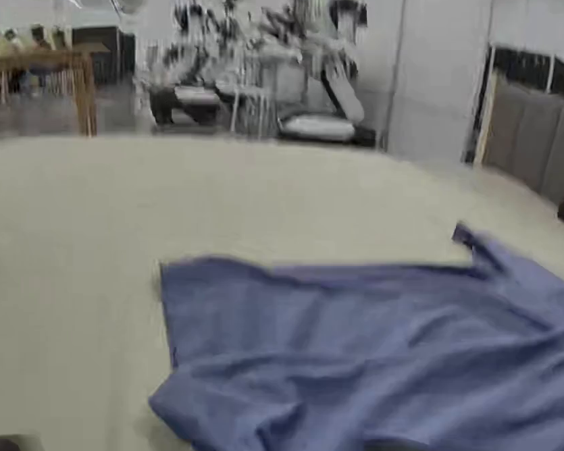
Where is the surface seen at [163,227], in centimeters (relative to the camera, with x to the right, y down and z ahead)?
(-15.8, 0.1, 50.0)

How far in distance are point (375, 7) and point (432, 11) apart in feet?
3.021

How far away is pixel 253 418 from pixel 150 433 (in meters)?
0.068

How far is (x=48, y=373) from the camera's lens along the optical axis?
23.4cm

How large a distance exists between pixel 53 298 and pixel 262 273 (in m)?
0.217

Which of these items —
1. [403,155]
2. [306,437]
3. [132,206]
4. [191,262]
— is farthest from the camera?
[403,155]

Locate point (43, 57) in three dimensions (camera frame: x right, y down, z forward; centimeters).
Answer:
(-103.6, -81.3, 142.5)

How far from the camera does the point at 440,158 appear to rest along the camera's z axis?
318.1cm

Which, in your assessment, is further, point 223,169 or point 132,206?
point 223,169

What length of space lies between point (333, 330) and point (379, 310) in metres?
0.067

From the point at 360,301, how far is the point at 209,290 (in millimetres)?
156

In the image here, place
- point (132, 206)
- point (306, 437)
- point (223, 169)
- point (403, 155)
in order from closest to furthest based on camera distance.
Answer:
point (306, 437) → point (132, 206) → point (223, 169) → point (403, 155)

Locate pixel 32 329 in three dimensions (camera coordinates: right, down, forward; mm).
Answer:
(-212, 88, 272)

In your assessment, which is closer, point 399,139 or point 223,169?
point 223,169

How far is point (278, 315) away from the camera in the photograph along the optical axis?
0.347 m

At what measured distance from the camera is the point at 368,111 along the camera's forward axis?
4.058 m

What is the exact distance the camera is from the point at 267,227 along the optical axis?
1.790 feet

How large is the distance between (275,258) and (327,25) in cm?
268.0

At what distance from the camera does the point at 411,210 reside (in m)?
0.733

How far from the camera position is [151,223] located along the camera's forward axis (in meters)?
0.509

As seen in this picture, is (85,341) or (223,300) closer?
(85,341)

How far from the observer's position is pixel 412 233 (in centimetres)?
62.3

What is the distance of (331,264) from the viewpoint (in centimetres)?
46.2
